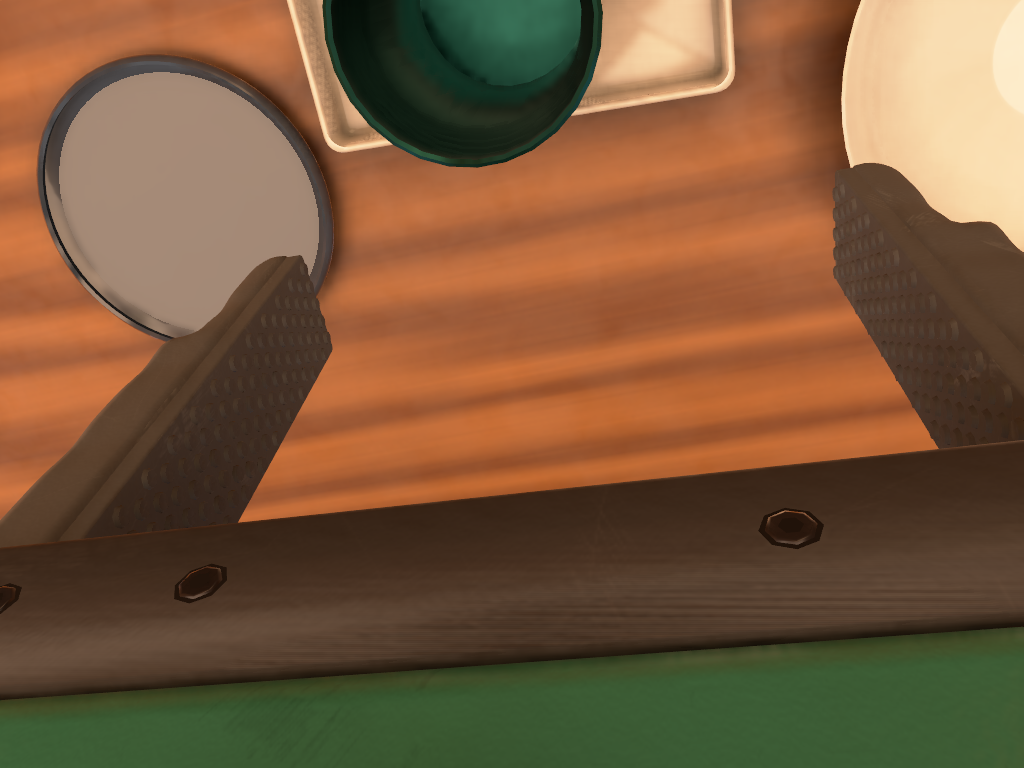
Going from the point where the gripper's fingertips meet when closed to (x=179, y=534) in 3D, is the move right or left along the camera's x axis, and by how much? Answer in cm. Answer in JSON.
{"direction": "left", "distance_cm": 4.3}

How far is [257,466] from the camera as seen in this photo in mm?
154

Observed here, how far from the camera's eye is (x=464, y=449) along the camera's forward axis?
1.942ft

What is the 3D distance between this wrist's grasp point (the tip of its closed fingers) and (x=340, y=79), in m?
0.17

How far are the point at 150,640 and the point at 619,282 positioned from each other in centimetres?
47.0

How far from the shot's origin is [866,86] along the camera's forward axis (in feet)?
1.42

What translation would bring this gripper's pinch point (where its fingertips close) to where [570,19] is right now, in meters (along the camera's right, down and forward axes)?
(0.018, -0.155, 0.241)

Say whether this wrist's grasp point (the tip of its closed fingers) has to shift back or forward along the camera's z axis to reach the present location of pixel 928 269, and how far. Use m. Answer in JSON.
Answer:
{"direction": "back", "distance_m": 0.059}

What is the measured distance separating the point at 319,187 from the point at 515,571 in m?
0.46

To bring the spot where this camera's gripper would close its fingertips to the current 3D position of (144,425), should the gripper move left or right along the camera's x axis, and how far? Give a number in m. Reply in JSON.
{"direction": "left", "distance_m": 0.066}

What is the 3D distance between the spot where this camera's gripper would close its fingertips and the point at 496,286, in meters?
0.35

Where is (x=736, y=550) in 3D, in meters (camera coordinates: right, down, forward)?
(0.017, 0.013, 0.066)

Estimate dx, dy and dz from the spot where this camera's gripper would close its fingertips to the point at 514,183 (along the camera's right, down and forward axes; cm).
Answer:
(-1.0, -9.2, 31.7)

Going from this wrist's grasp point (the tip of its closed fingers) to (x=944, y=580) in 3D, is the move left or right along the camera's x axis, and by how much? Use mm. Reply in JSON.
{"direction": "right", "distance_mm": 19}

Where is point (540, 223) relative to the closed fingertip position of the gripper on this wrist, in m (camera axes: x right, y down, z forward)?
(0.006, -0.070, 0.327)

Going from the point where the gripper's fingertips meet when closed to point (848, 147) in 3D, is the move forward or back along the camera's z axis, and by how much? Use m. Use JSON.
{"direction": "forward", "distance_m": 0.235}

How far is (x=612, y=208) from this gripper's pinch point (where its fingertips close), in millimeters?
331

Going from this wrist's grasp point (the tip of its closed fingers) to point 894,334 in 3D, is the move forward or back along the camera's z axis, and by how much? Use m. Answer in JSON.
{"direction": "back", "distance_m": 0.043}

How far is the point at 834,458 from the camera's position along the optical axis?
566mm

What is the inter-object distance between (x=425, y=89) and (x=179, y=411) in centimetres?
28.0
